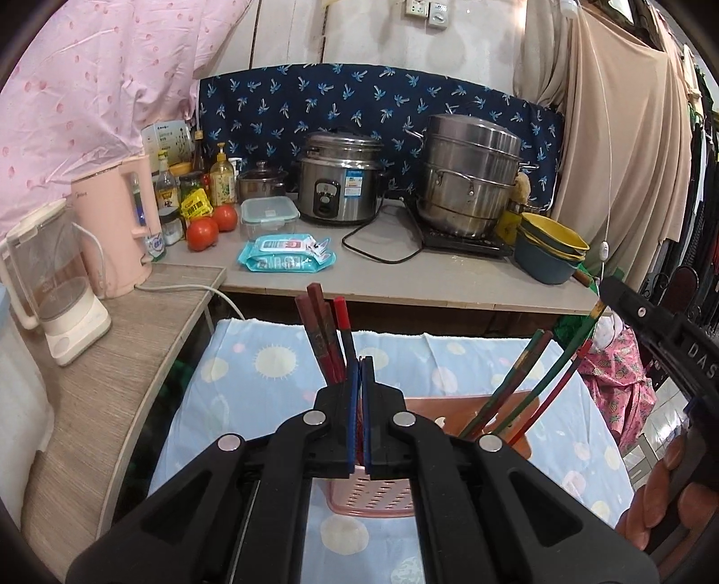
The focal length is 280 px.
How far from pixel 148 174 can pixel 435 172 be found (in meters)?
0.65

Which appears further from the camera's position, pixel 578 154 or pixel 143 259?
pixel 578 154

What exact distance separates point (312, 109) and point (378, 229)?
505mm

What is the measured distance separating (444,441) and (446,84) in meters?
1.06

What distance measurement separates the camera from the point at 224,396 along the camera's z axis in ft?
1.02

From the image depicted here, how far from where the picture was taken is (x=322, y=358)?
161mm

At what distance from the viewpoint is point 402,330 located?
0.61 m

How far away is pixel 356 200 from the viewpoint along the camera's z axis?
0.73 m

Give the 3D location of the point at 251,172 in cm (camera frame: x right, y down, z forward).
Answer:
(-37.3, -40.8, 83.6)

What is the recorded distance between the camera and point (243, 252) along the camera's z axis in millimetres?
542

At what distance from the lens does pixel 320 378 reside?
1.208 ft

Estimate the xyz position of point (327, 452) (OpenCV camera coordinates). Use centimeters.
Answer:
(-0.9, 4.5, 6.8)

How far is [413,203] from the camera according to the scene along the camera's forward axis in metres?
0.88

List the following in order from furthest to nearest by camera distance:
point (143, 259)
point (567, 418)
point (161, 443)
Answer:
point (143, 259)
point (567, 418)
point (161, 443)

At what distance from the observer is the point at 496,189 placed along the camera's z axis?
621 mm

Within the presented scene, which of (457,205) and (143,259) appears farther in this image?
(457,205)

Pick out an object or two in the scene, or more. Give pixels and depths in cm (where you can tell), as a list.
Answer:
- counter [404, 269]: 61.6 cm
- pink kettle [117, 224]
- pink perforated utensil basket [382, 492]: 17.7 cm
- blender [54, 279]
- rice cooker [341, 184]: 68.9 cm

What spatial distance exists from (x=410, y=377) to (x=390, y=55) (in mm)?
1096
